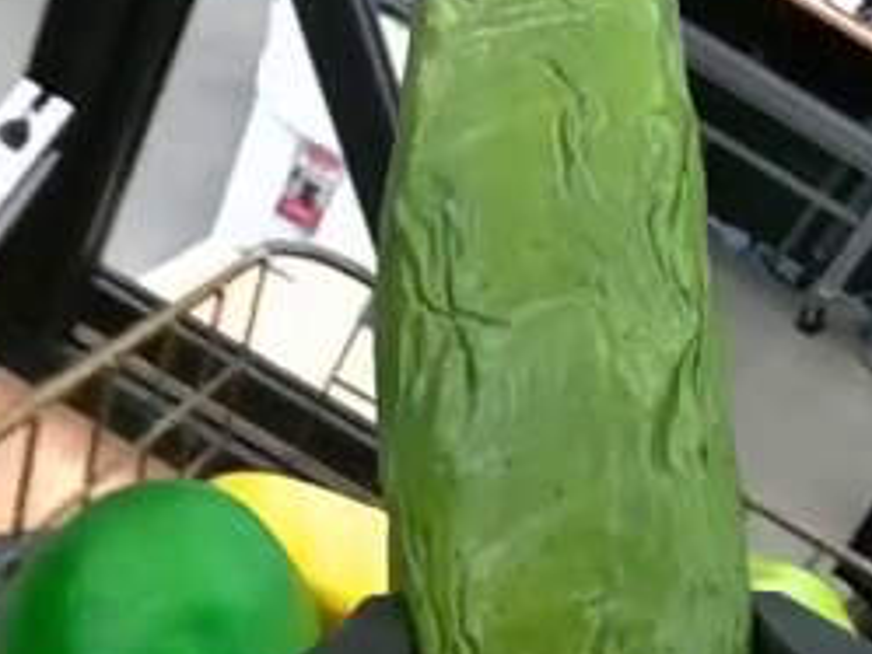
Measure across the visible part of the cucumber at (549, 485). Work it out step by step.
Physical span ≈ 3.1 cm
Opposite edges: (384, 494), (737, 476)
Apparent span = √((737 − 384)² + (494 − 476)²) = 353 px
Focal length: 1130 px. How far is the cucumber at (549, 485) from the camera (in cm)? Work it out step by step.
Distance from the camera = focal length × physical span ÷ apparent span = 1130 × 3.1 ÷ 353 = 9.9 cm
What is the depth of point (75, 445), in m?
0.40
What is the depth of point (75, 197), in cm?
38.2
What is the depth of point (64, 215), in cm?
38.5
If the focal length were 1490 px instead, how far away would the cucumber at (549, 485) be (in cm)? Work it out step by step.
Distance from the camera = focal length × physical span ÷ apparent span = 1490 × 3.1 ÷ 353 = 13.1 cm
